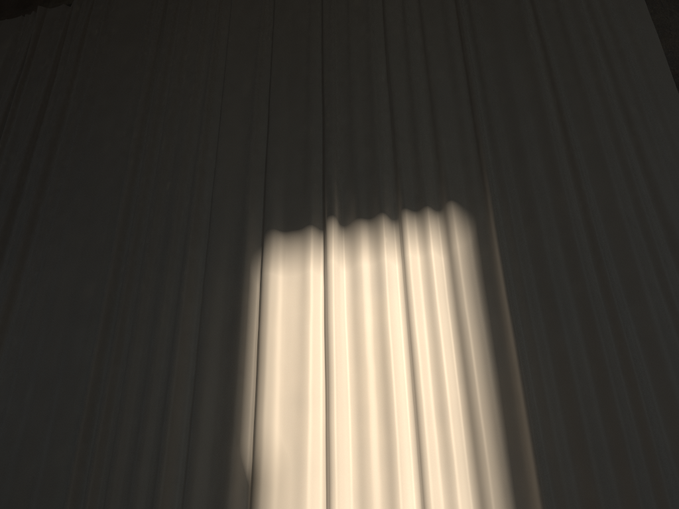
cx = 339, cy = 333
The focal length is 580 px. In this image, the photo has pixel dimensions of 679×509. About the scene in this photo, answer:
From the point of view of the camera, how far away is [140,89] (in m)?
6.58

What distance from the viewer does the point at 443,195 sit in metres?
4.94

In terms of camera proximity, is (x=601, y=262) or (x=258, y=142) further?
(x=258, y=142)

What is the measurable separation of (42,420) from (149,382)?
1.05m

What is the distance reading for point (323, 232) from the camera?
515 centimetres

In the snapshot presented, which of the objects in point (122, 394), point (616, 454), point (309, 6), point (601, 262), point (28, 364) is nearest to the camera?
point (616, 454)

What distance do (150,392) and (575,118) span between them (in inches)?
168

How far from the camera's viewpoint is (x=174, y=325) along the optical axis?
5.09 meters

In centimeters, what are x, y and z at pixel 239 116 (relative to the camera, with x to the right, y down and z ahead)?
(-103, -223, 598)

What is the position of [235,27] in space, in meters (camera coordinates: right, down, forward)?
(-1.18, -3.45, 6.57)

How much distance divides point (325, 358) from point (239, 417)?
0.81 metres

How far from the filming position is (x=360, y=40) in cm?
598

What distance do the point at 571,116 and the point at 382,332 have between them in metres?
2.51

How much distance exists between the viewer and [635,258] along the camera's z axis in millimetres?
4262

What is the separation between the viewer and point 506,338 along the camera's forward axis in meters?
4.27

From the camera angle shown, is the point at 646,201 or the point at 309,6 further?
the point at 309,6

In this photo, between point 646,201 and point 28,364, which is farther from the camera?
point 28,364

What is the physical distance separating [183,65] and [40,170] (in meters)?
1.95

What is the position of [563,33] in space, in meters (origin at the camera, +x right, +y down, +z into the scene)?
(2.05, -2.74, 5.33)

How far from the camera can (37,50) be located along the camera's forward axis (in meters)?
7.39

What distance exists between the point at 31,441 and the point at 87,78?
4433 millimetres

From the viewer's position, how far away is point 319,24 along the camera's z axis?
6259 mm

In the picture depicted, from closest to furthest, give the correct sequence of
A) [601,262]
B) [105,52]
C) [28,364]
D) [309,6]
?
[601,262], [28,364], [309,6], [105,52]
